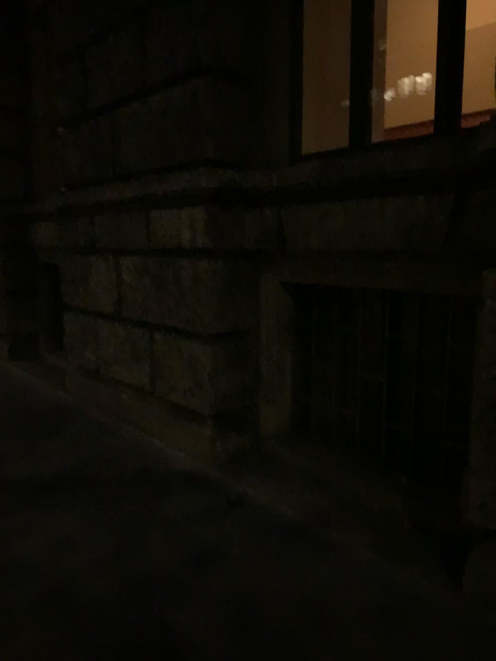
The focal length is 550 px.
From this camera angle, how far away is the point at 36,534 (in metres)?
2.71

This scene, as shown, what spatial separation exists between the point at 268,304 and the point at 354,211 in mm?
934

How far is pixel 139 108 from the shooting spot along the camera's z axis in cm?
365

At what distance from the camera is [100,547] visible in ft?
8.47

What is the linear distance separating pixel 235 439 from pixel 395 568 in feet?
4.59

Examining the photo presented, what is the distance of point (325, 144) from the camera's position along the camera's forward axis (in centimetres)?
404

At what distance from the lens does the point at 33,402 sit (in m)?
4.84

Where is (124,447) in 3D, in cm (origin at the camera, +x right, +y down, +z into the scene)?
(-85, 86, 383)

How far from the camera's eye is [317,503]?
2.87 meters

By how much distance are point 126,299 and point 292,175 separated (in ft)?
5.55

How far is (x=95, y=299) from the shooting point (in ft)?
14.8

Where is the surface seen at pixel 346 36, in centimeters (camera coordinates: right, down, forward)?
(73, -212, 407)

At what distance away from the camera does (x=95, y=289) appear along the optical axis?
4.48 meters

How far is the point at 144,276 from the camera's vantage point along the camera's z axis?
3.83m

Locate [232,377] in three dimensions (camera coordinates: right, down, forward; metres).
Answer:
(-0.09, 0.34, 3.47)
